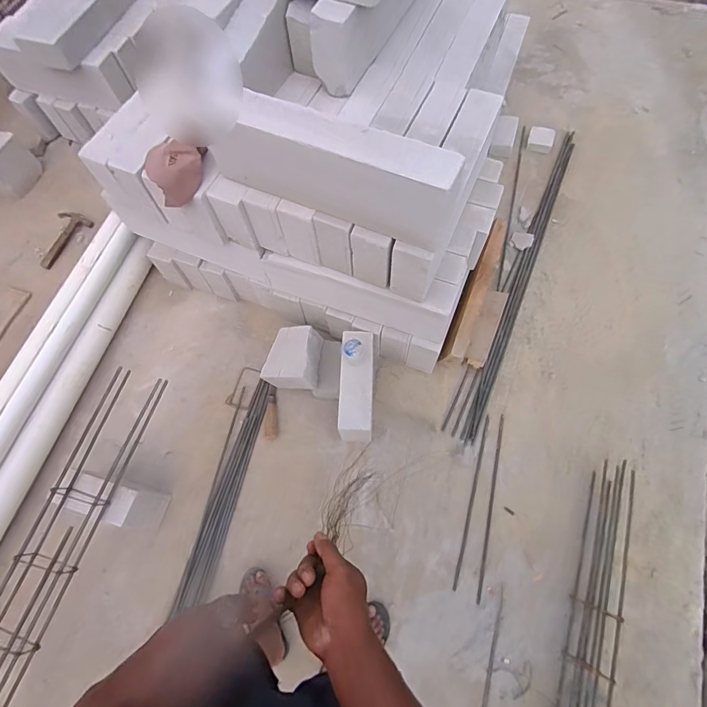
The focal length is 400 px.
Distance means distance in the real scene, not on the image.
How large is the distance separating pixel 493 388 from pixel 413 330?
0.44 meters

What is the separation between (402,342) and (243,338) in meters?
0.71

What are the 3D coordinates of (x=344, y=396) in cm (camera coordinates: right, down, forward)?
(-3.1, 14.4, 134.0)

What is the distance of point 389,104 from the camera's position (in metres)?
1.25

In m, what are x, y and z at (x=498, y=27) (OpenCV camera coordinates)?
(0.580, -1.300, 1.606)

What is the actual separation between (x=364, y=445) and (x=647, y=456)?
1.03 meters

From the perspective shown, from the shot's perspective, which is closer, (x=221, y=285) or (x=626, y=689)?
(x=626, y=689)

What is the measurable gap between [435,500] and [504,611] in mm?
381

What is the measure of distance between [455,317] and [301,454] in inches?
29.90

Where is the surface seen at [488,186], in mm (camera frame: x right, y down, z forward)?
(461, -569, 1376)

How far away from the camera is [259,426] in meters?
1.54

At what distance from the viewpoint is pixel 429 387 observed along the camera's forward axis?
1.57 metres

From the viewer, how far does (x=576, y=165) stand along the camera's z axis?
2.12 meters

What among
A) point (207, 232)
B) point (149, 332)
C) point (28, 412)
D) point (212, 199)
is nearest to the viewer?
point (212, 199)

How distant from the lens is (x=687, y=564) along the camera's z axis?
1.32 meters

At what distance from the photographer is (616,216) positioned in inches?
77.69

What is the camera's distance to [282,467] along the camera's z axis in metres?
1.47

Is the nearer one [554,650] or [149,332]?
[554,650]

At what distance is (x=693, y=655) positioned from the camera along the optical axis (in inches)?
46.37

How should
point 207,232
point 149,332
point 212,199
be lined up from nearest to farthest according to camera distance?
1. point 212,199
2. point 207,232
3. point 149,332

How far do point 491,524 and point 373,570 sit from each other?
16.79 inches

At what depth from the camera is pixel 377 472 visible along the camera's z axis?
1442mm

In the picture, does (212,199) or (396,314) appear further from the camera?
(396,314)
